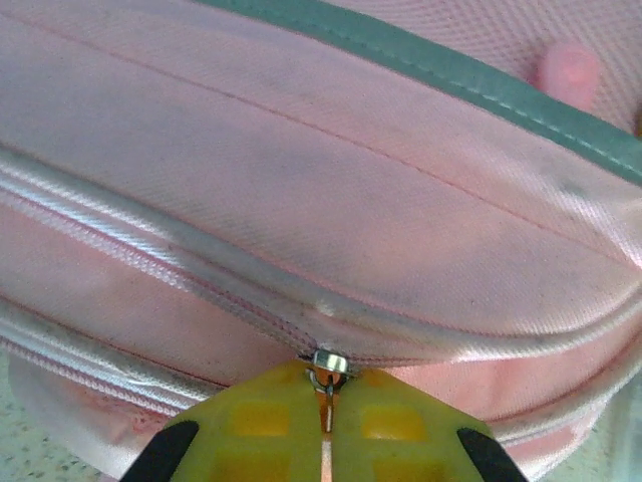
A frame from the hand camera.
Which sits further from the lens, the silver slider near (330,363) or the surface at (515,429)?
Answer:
The surface at (515,429).
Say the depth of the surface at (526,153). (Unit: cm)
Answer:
~9.0 cm.
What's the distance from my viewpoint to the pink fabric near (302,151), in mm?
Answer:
~84 mm.
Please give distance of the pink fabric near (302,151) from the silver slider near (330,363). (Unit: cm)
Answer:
~4.4 cm.
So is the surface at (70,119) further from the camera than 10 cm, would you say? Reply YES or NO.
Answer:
NO.
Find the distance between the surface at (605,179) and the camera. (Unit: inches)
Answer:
~3.6 in.
